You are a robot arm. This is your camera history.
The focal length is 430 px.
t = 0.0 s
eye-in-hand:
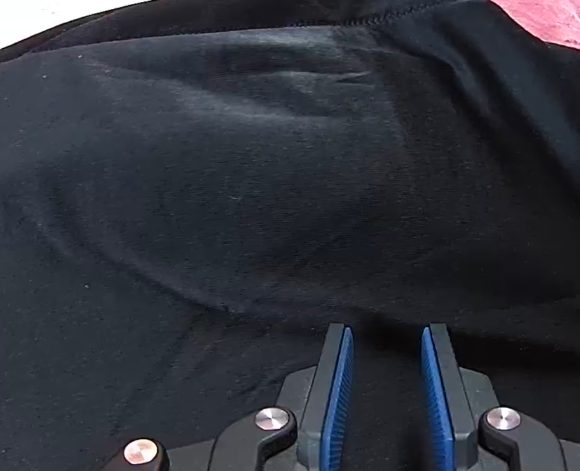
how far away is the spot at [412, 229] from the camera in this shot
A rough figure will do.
About 15cm.

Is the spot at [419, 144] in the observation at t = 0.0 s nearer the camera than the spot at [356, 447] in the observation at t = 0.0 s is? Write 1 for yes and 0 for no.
0

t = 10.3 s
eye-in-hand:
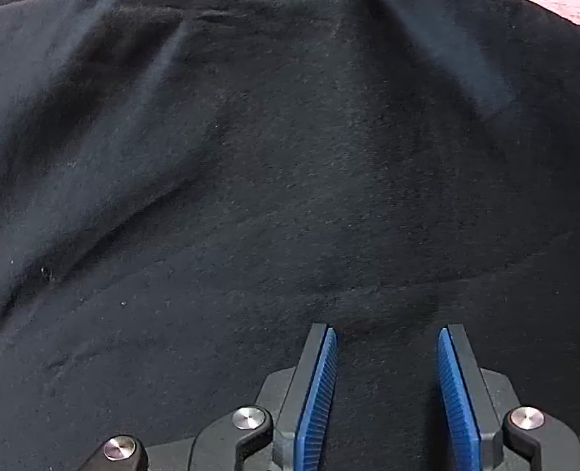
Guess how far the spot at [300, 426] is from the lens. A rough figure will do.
About 8cm.

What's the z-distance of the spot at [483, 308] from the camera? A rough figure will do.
About 14cm.

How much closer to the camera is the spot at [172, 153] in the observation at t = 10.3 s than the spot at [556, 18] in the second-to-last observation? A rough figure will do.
9cm.

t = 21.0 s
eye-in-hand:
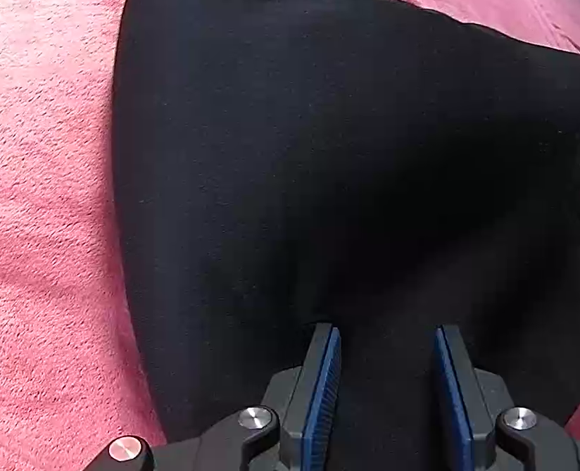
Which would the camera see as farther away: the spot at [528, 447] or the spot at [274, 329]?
The spot at [274, 329].

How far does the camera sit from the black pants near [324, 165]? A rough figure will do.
About 15cm.

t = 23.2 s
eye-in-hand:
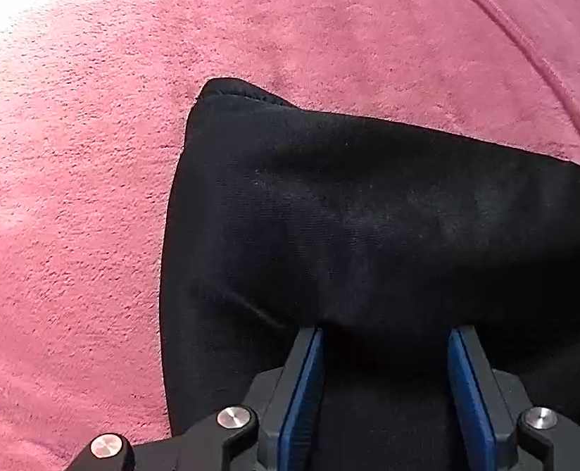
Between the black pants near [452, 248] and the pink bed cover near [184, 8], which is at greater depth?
The pink bed cover.

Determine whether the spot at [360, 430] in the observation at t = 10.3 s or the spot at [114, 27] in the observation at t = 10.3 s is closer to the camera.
The spot at [360, 430] in the observation at t = 10.3 s.

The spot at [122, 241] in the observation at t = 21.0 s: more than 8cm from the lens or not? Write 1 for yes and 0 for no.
1

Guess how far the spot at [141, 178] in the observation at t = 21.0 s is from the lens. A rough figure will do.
About 14cm.

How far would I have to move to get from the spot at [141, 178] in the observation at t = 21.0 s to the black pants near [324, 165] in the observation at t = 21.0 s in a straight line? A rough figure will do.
About 6cm.

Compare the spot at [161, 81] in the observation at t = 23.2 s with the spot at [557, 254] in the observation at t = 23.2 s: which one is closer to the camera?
The spot at [557, 254] in the observation at t = 23.2 s.

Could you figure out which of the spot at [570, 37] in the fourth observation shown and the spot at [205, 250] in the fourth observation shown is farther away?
The spot at [570, 37] in the fourth observation shown.

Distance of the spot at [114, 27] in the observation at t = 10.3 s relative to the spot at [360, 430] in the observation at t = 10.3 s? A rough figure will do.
About 19cm.

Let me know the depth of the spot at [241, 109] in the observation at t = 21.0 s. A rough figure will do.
About 14cm.

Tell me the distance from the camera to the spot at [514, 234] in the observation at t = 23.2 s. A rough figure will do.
About 12cm.

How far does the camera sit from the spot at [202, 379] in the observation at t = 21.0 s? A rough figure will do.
About 13cm.

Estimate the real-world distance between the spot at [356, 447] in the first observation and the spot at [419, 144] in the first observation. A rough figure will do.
About 11cm.

